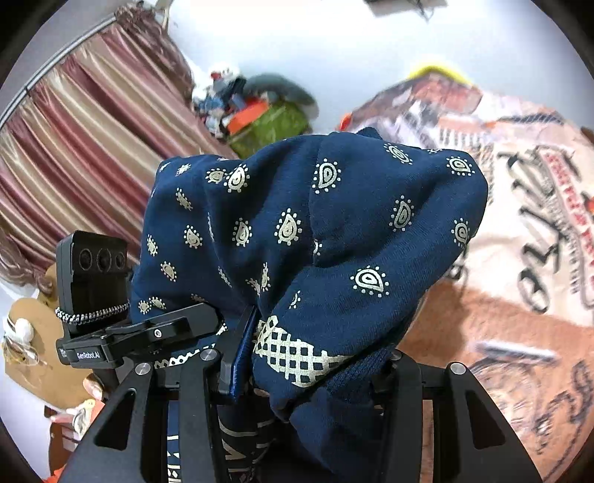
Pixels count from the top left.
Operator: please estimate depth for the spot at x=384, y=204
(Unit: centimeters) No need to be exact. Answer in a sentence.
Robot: The distance between the lens and the spot at x=384, y=204 is 8 cm.
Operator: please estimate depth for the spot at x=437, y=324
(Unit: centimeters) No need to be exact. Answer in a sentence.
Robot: The distance between the lens and the spot at x=437, y=324 is 24 cm.
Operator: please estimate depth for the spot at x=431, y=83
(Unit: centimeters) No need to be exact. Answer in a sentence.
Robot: The distance between the lens and the spot at x=431, y=83 is 41 cm.
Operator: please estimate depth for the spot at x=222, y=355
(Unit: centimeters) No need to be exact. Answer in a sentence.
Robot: The distance between the lens and the spot at x=222, y=355 is 8 cm.
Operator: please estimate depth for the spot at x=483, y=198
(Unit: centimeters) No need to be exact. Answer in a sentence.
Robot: The distance between the lens and the spot at x=483, y=198 is 7 cm.
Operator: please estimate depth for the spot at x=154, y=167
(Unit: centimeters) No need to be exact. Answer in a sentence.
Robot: The distance between the lens and the spot at x=154, y=167 is 132 cm.
